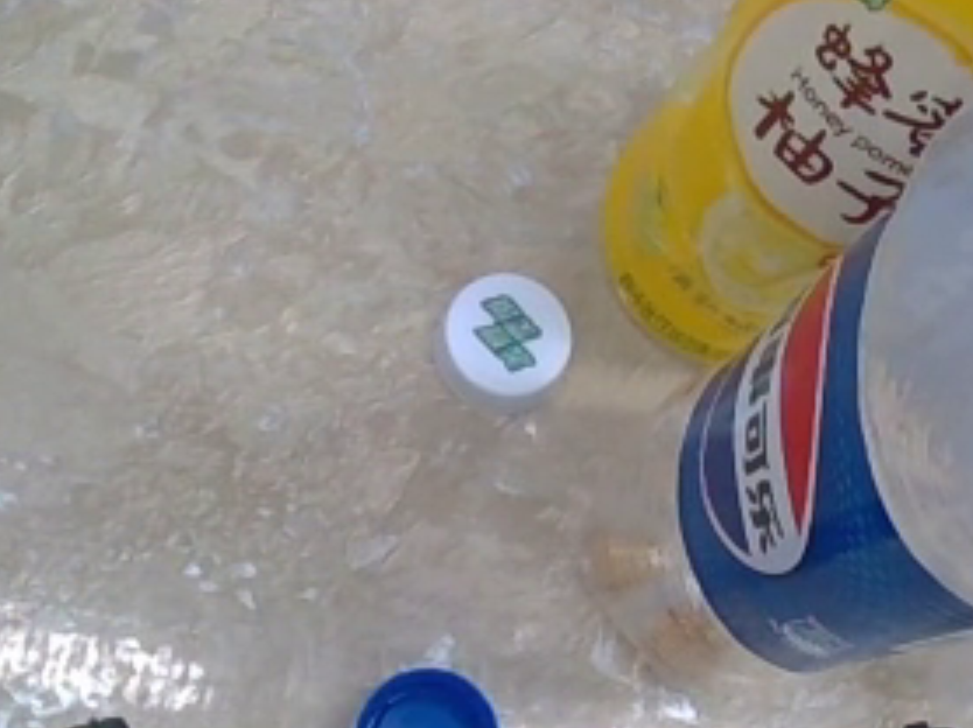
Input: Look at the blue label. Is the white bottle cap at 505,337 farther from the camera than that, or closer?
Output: farther
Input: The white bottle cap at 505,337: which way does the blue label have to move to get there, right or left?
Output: left
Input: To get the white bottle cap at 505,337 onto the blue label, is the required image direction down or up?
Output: down
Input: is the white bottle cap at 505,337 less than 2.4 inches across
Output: Yes.
